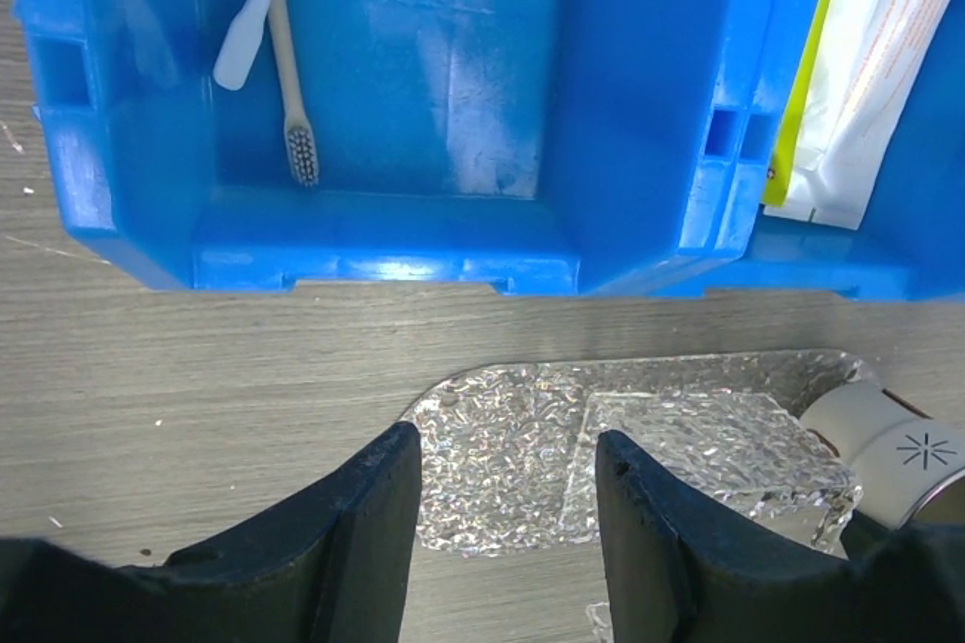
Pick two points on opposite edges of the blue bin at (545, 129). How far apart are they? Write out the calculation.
True size ~ 16.2 cm
Edge pixels: (48, 147), (771, 147)
Size in the image = 771 - 48 = 723 px
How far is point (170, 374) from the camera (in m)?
0.266
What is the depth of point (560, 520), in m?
0.359
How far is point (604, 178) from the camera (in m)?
0.208
